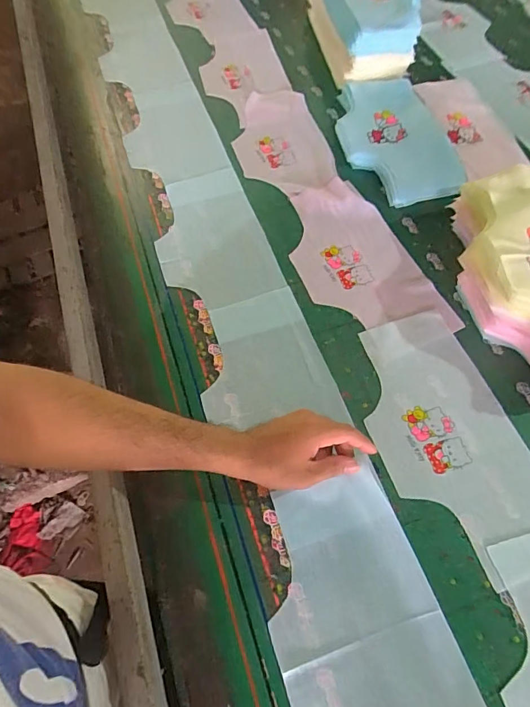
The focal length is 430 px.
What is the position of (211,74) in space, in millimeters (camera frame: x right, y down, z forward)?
(-121, -625, 952)

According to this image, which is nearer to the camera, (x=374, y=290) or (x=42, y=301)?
(x=374, y=290)

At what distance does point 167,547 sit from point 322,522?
0.18 meters

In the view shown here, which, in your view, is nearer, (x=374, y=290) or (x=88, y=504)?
(x=374, y=290)

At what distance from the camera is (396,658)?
0.41m

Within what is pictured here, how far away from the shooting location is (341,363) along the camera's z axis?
22.22 inches

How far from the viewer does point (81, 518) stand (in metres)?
1.37

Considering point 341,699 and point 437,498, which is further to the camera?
point 437,498

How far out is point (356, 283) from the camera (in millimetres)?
634

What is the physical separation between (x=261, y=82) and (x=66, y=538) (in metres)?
1.37

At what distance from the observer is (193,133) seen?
866 millimetres

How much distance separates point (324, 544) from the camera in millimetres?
458

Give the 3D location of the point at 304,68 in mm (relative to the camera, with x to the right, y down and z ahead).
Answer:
(86, -615, 919)

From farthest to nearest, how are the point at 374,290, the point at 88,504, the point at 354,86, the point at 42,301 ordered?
the point at 42,301
the point at 88,504
the point at 354,86
the point at 374,290

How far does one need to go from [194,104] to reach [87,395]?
68.8 centimetres

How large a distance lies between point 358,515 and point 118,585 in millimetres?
271

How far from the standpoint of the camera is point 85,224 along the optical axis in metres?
0.74

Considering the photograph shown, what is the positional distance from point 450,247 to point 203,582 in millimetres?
585

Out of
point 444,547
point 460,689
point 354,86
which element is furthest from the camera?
point 354,86

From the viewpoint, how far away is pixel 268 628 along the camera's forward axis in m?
0.42

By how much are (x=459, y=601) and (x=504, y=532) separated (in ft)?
0.30

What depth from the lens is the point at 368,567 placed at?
0.45 m

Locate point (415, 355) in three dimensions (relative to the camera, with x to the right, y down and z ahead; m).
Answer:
(0.202, 0.003, 0.573)
